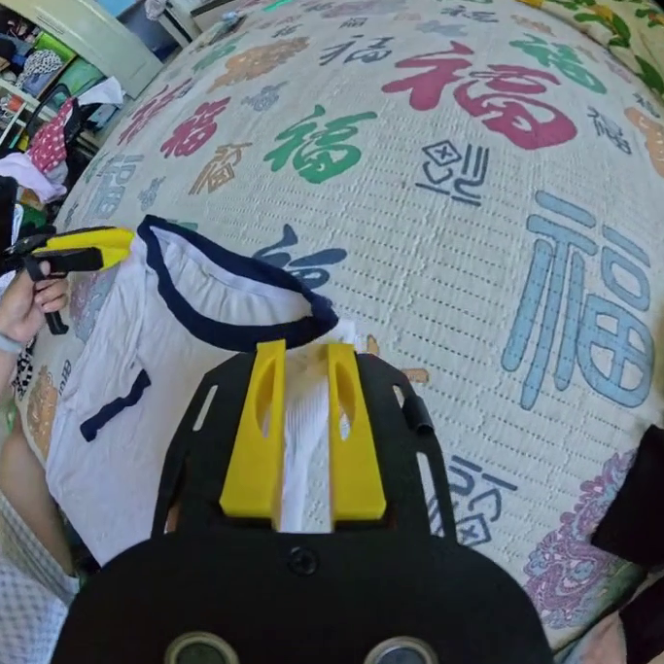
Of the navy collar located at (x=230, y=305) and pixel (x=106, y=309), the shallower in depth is the navy collar located at (x=230, y=305).
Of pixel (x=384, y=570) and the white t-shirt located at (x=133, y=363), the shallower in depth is pixel (x=384, y=570).
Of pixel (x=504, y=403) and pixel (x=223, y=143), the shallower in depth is pixel (x=504, y=403).
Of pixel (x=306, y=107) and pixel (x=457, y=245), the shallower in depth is pixel (x=457, y=245).
